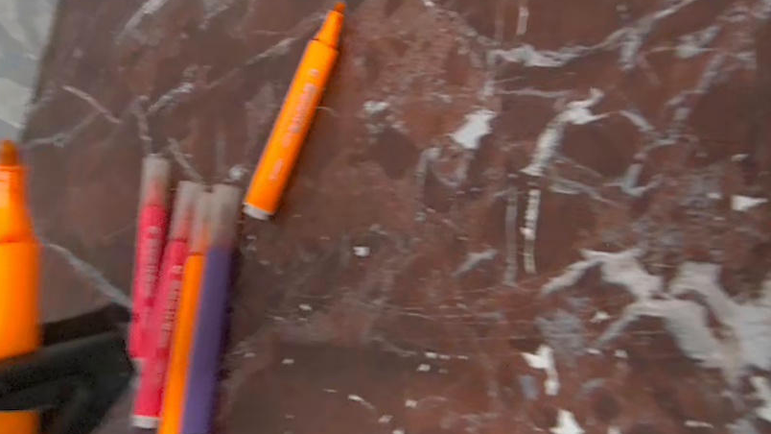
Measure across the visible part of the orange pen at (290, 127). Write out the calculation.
Actual size ≈ 12.2 cm
Edge pixels: (255, 217), (340, 4)
Size in pixels = √((340 - 255)² + (217 - 4)²) = 229 px
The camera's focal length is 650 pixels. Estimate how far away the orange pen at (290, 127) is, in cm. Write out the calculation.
Depth = focal length · actual size / size in pixels = 650 · 12.2 / 229 = 34.6 cm
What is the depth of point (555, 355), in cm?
23.8
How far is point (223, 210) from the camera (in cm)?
37.7
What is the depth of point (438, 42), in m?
0.326
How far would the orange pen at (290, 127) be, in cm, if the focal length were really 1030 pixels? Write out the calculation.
Depth = focal length · actual size / size in pixels = 1030 · 12.2 / 229 = 54.9 cm
